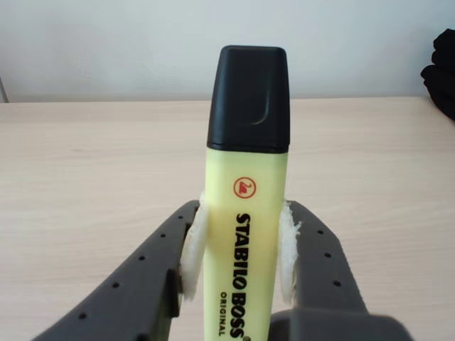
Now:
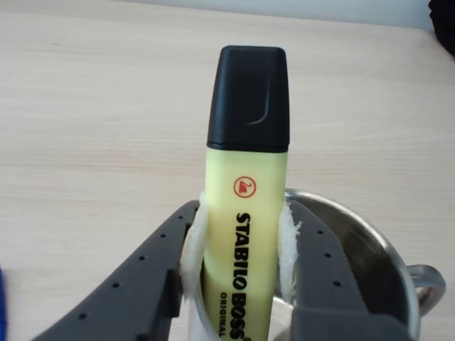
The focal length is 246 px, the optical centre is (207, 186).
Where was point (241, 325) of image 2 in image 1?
moved
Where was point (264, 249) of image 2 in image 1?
moved
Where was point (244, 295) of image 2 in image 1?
moved
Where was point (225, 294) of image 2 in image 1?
moved
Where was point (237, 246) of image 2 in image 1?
moved
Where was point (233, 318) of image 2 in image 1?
moved
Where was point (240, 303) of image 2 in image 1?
moved
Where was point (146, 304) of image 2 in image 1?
on the gripper
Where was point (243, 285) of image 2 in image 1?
moved
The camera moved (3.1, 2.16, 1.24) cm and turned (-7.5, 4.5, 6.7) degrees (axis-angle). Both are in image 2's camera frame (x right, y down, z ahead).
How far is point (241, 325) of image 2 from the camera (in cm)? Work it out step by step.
In image 1: it moved, so can't triangulate
Estimated depth ≈ 11.1 cm
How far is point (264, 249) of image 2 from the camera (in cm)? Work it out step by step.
In image 1: it moved, so can't triangulate
Estimated depth ≈ 10.5 cm
